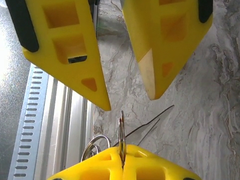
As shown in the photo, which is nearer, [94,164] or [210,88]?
[94,164]

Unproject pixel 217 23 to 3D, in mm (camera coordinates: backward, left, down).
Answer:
(-477, -243, -166)

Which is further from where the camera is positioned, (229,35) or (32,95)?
(229,35)

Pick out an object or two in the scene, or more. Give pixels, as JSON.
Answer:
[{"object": "keyring", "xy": [122, 132]}]

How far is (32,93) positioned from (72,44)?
1.087 ft

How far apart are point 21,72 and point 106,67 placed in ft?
0.56

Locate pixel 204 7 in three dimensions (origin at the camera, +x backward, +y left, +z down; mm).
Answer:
(-72, -32, -31)

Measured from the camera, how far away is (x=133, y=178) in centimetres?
6.6

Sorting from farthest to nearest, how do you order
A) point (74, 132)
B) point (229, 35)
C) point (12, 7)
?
point (229, 35) > point (74, 132) > point (12, 7)

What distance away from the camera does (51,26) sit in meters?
0.07

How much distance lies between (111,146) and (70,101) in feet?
0.37

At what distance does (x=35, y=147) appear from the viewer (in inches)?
13.10

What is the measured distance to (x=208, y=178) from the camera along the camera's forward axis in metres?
0.34

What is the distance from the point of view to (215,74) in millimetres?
418

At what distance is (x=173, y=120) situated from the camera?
37.0 cm

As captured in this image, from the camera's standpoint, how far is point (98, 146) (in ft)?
1.12

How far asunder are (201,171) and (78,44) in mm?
345

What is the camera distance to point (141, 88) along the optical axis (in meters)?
0.39
